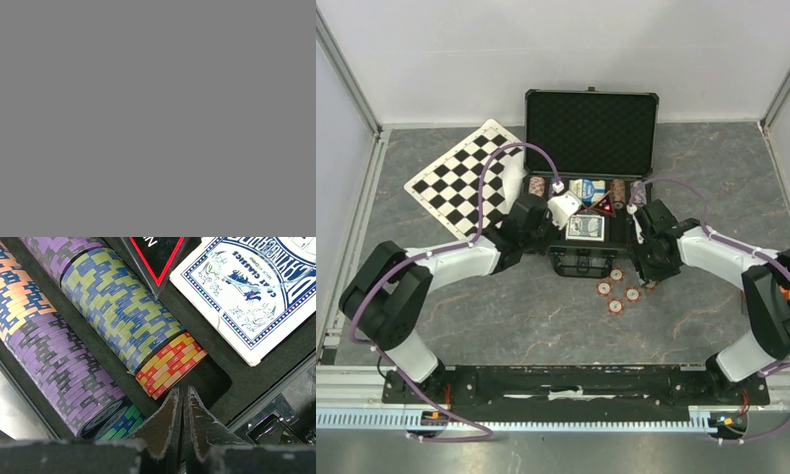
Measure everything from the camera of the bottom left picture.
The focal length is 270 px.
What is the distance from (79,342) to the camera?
0.551 ft

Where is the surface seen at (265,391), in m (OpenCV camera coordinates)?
(0.057, 0.019, 0.139)

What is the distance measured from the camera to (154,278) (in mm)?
148

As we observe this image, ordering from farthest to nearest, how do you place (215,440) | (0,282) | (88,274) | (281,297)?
(0,282), (88,274), (281,297), (215,440)

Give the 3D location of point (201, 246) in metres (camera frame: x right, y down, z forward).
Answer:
(0.023, -0.057, 0.142)

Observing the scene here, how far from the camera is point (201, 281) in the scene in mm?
141

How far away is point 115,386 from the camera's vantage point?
16.2 cm

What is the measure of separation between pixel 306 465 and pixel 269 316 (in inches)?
4.44

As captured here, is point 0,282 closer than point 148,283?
No

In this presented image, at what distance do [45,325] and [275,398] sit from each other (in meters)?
0.14

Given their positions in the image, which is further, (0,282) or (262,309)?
(0,282)

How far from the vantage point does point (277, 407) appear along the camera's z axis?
0.14 metres

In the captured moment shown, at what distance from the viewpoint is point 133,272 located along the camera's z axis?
0.16 m

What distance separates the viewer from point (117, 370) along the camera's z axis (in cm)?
16.3

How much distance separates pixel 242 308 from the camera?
13.5 centimetres

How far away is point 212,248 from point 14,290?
0.12 m

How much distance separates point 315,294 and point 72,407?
138 mm

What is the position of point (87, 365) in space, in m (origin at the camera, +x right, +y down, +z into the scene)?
(-0.040, 0.006, 0.162)

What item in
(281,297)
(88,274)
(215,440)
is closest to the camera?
(215,440)

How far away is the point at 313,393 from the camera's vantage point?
17.5 centimetres

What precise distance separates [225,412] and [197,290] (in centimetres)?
6.7

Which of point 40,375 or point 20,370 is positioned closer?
point 40,375
